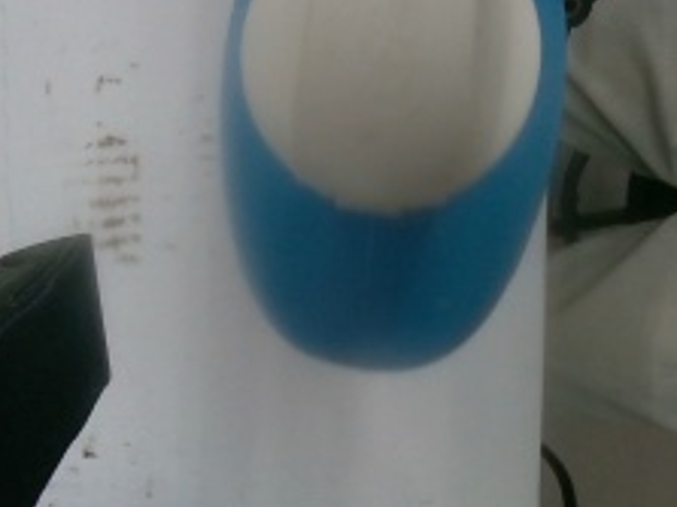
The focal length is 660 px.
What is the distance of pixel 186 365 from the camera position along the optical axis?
14.66 inches

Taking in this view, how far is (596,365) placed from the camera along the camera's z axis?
0.470 m

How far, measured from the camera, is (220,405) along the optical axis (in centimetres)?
37.3

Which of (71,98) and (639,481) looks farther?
(639,481)

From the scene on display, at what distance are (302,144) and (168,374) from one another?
32.5 centimetres

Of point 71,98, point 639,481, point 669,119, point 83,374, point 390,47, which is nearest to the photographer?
point 390,47

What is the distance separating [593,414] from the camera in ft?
1.598

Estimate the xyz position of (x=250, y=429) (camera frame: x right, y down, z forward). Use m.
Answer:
(-0.050, 0.099, 0.372)

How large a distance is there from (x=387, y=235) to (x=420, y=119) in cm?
1.9

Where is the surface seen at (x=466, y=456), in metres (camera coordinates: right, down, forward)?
(0.070, 0.112, 0.364)

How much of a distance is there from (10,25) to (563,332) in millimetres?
408

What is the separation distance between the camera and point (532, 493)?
1.192 feet

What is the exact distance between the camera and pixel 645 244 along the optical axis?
1.625ft

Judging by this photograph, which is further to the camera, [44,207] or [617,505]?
[617,505]

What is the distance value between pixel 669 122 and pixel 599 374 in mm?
185

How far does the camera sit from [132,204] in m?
0.368

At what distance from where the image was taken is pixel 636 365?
464mm

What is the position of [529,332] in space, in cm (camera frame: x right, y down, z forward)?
(10.3, 4.2, 35.6)

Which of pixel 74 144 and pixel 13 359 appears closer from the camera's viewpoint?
pixel 13 359

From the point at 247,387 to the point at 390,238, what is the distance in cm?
30.6

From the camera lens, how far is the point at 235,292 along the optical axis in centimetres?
36.7

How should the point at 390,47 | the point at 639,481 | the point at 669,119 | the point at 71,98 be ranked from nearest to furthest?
the point at 390,47 < the point at 71,98 < the point at 669,119 < the point at 639,481

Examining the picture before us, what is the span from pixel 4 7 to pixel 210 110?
0.132 meters
